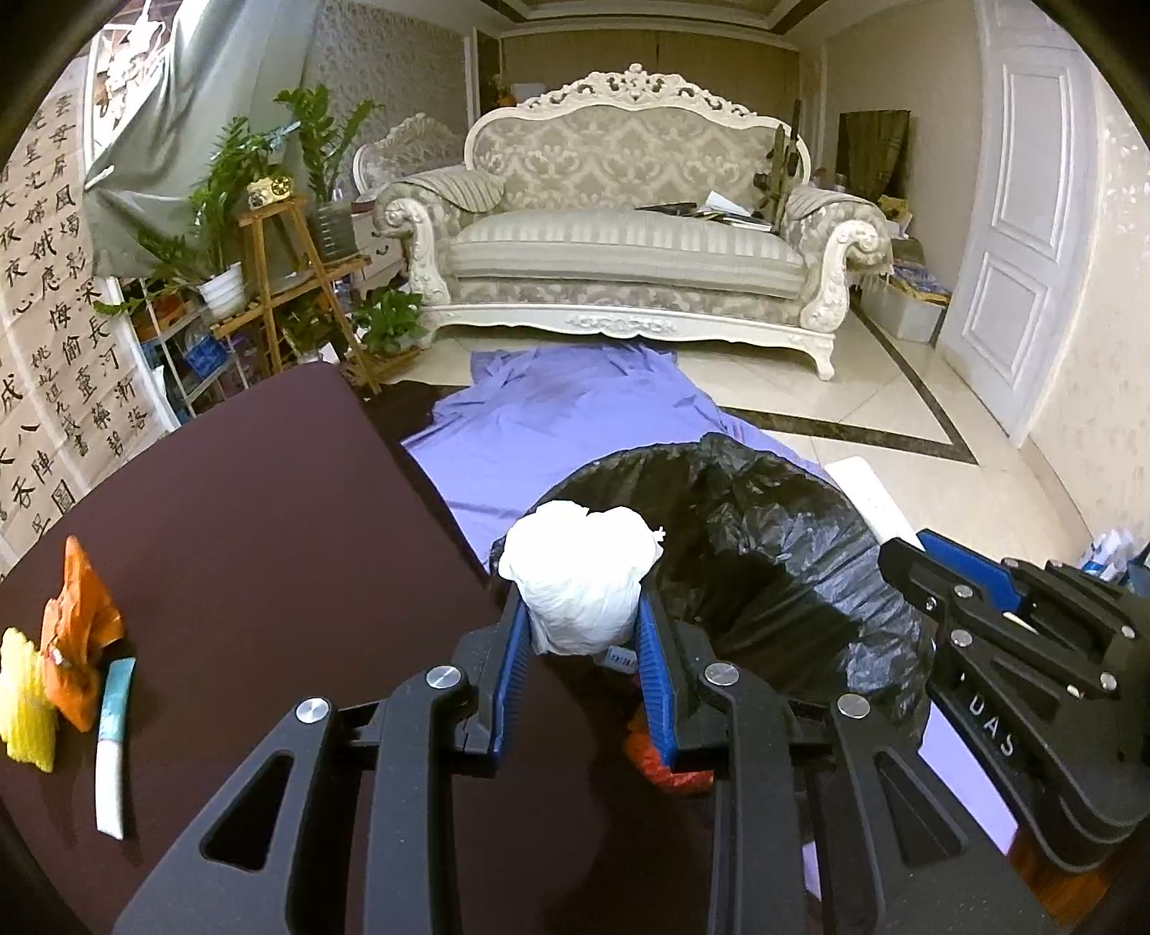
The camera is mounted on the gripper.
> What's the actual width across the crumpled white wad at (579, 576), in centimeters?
Approx. 3.7 cm
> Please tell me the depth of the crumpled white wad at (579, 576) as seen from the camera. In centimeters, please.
Approx. 10.5 cm
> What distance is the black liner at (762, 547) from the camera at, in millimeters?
Approx. 306 mm
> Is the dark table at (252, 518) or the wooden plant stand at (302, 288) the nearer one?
The dark table
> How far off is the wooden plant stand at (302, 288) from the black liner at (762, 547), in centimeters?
Approx. 135.3 cm
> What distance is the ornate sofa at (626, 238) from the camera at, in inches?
Approx. 49.8 in
